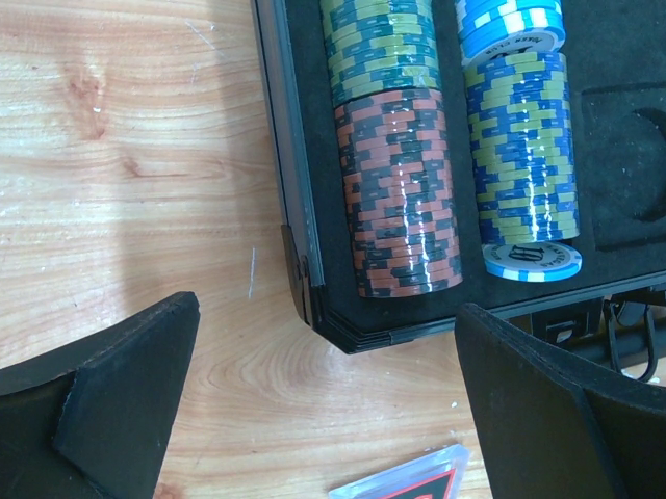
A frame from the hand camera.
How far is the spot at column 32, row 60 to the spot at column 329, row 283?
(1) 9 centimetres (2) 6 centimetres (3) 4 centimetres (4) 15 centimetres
4
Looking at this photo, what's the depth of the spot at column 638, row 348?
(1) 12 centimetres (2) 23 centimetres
2
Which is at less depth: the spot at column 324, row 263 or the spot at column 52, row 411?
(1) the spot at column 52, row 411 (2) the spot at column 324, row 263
1
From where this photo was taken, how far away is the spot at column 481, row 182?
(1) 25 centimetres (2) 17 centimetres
2
